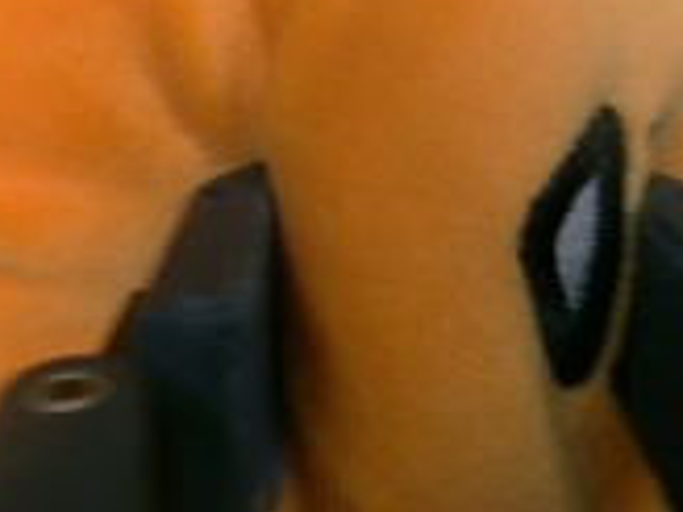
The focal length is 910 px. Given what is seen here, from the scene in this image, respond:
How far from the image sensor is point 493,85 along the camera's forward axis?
8.9 centimetres

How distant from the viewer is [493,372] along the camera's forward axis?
9.0 cm

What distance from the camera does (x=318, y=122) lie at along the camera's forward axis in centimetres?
9.5

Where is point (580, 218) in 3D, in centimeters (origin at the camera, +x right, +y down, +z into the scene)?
(2.4, -0.4, 9.2)

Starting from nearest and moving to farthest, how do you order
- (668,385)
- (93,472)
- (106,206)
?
1. (93,472)
2. (668,385)
3. (106,206)

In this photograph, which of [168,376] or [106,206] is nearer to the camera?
[168,376]

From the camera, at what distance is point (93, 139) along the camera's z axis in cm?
11.8

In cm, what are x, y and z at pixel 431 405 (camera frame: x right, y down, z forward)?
(0.9, 1.5, 9.1)

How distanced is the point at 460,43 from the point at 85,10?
0.173ft

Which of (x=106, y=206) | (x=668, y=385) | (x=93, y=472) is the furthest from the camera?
(x=106, y=206)

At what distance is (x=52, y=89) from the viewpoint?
119mm

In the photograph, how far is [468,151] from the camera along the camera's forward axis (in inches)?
3.53

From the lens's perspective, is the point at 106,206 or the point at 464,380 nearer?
the point at 464,380

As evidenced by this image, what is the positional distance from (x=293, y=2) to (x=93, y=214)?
0.042m

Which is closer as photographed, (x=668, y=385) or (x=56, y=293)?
(x=668, y=385)

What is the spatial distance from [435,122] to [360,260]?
0.052 ft

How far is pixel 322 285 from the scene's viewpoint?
9.4cm

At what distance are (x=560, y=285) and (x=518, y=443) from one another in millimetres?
16

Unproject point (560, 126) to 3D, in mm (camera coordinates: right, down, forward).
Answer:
(22, -13, 90)

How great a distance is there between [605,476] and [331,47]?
2.08 inches

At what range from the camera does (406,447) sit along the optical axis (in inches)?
3.63

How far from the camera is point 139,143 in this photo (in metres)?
0.117
